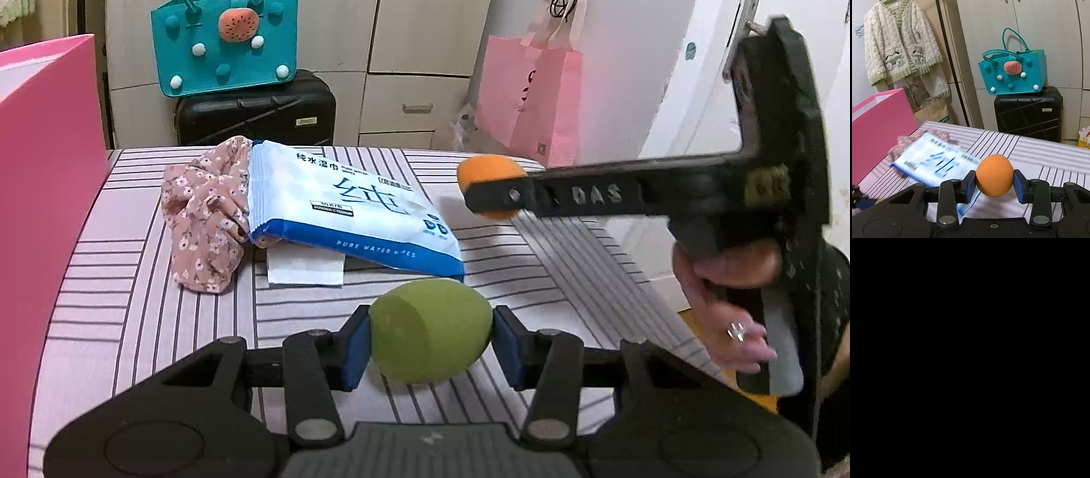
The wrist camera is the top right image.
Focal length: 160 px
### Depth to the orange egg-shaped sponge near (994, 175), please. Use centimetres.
It's roughly 13.0 cm from the lens.

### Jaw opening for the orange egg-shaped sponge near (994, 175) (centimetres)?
It's about 3.3 cm across.

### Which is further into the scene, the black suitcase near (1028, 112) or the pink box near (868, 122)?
I think the black suitcase.

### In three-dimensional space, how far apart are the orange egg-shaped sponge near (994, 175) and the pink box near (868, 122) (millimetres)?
Around 284 mm, point to point.

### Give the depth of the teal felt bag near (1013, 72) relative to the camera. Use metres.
0.692 m or so.

